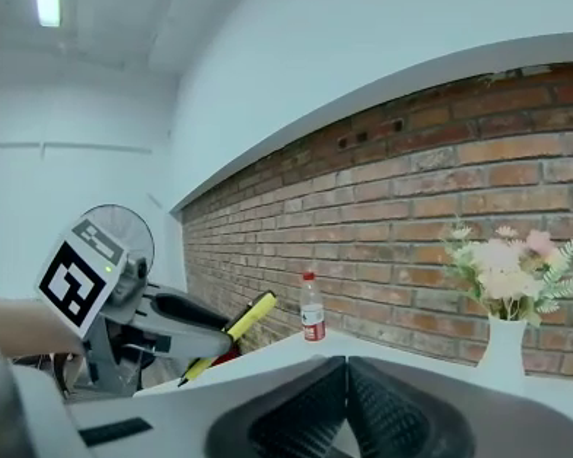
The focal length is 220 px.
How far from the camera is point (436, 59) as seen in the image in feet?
0.969

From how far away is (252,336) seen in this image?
115.1 centimetres

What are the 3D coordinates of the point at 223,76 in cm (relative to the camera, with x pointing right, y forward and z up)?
(-39.4, 115.2, 84.6)

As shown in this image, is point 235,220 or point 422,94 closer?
point 422,94

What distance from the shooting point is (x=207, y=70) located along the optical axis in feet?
4.791

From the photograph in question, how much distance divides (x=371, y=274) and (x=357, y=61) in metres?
0.552

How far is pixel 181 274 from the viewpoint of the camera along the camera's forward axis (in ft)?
7.854

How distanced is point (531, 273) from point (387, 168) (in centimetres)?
42.6

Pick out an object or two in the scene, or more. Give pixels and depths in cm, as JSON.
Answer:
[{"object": "knife", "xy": [247, 314], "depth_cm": 23.0}]

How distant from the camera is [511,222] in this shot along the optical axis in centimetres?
28.7

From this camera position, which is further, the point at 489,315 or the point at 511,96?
the point at 511,96

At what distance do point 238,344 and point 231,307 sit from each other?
0.805 feet

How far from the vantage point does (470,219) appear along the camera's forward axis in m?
0.358

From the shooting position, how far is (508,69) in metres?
0.240

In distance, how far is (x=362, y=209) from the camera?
1.936 ft

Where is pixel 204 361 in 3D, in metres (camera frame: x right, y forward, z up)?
(-0.091, 0.212, -0.133)

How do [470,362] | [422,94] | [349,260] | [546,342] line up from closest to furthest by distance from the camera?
[546,342]
[470,362]
[422,94]
[349,260]

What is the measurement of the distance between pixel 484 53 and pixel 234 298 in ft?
4.837
